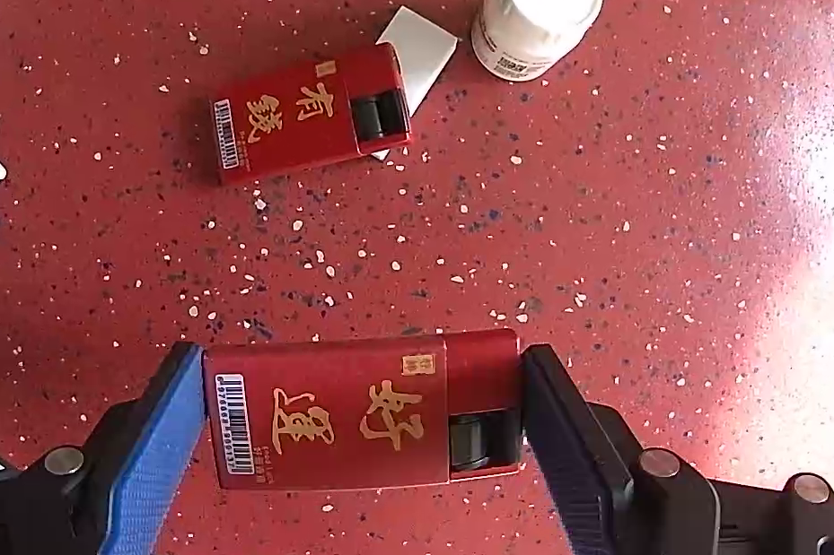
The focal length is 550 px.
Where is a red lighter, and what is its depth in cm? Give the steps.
Pixel: (329, 110)
Edge pixels: (294, 65), (321, 164)
Size in pixels = sqrt((321 - 294)^2 + (164 - 65)^2) = 103 px
Physical size ≈ 3.4 cm
Depth = focal length * physical size / size in pixels = 550 * 3.4 / 103 = 18.2 cm
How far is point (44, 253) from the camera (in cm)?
19.8
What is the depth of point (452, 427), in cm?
10.7
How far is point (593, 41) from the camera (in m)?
0.191
